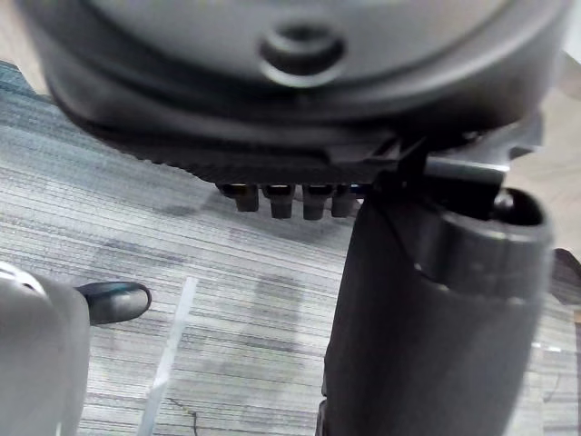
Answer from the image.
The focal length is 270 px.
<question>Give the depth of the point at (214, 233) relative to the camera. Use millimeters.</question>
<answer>Maybe 562 millimeters.</answer>
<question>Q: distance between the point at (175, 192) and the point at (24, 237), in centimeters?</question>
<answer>Around 25.9 centimeters.</answer>
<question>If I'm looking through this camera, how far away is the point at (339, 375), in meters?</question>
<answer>Estimated at 0.069 meters.</answer>
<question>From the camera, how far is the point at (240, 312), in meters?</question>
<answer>Somewhere near 0.563 meters.</answer>
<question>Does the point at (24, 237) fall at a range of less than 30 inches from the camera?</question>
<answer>Yes</answer>
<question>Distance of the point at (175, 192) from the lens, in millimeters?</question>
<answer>Looks like 547 millimeters.</answer>
